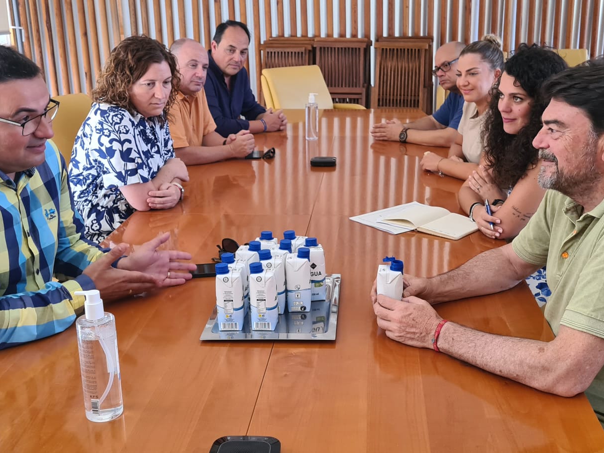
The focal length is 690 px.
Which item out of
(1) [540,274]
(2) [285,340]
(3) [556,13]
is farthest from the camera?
(3) [556,13]

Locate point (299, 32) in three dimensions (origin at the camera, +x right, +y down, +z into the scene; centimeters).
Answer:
(-3, -206, 739)

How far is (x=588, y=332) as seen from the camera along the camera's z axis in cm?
135

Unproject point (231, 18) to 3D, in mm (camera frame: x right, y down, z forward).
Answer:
(-736, -2187, 7320)

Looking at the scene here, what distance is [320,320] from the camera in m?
1.64

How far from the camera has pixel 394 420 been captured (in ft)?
4.10

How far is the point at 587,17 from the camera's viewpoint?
7032 millimetres

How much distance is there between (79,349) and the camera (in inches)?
54.4

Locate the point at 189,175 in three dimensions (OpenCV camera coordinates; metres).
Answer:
(-0.53, -0.24, 3.27)

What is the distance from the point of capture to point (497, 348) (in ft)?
4.66

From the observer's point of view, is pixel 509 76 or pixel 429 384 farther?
pixel 509 76

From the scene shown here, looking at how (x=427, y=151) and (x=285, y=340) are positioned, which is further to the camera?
(x=427, y=151)

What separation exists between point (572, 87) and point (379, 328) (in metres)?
0.72

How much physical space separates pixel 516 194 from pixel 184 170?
1.39 meters

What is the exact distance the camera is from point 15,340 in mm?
1539

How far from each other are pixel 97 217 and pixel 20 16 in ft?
17.9

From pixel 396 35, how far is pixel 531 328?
6.12 m

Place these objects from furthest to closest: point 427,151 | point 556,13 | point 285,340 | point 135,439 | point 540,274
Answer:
1. point 556,13
2. point 427,151
3. point 540,274
4. point 285,340
5. point 135,439

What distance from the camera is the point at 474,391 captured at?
53.2 inches

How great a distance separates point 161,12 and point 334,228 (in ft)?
19.0

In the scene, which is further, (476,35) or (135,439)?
(476,35)

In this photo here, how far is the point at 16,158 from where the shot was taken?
5.52ft

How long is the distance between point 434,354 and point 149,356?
61 centimetres
